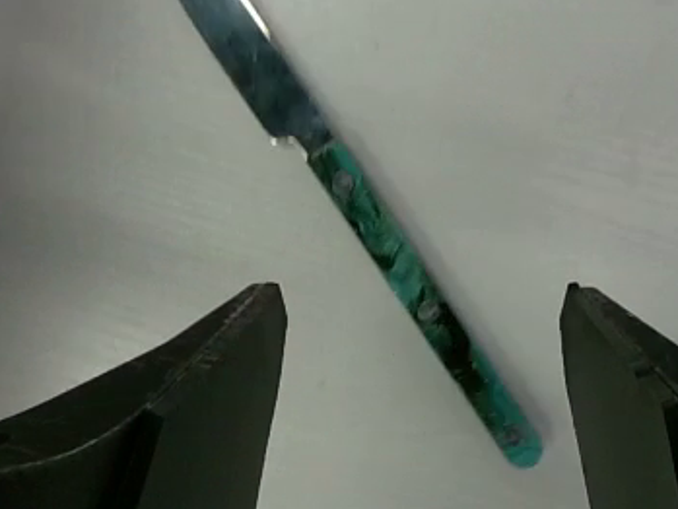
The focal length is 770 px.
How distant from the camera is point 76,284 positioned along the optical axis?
0.253 m

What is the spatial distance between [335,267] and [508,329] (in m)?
0.057

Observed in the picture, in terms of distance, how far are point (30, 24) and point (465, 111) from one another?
13.7cm

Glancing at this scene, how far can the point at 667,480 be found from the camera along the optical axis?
0.081m

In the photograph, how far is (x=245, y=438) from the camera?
0.123 meters

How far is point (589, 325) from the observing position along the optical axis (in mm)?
119

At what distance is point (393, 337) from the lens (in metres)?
0.241

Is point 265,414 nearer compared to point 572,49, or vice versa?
point 265,414

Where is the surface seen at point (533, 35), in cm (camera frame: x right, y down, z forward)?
(5.8, -6.5, 22.0)

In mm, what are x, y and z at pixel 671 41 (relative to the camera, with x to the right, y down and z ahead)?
(99, -63, 215)

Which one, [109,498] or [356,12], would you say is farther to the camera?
[356,12]

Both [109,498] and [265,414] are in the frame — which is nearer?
[109,498]

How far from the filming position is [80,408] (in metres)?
0.090

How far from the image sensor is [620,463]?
4.02 inches

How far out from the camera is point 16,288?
0.256 meters

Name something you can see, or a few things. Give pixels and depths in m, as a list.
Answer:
- teal-handled knife [387,247]: 0.234 m

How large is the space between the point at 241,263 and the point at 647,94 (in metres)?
0.135

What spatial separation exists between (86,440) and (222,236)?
0.168 meters
